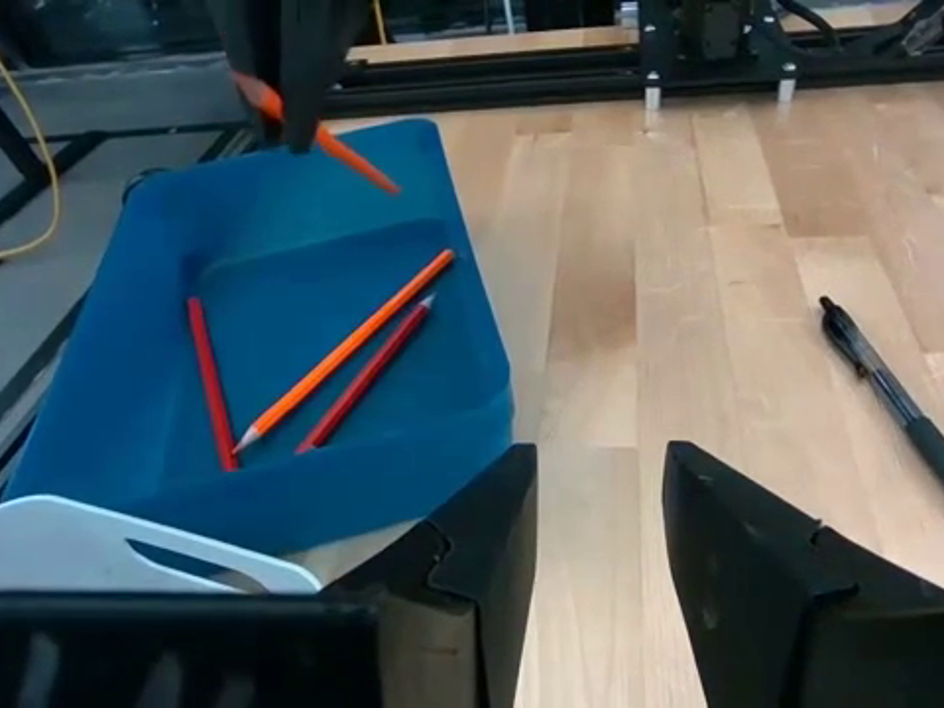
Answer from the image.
In this image, is the thin red pencil at pixel (408, 327) less than 0.2 metres from the tips of the fingers? Return a boolean.
Answer:
false
In this image, is the black pen at pixel (840, 327) less than 0.1 metres from the tips of the fingers? Return a boolean.
Answer:
false
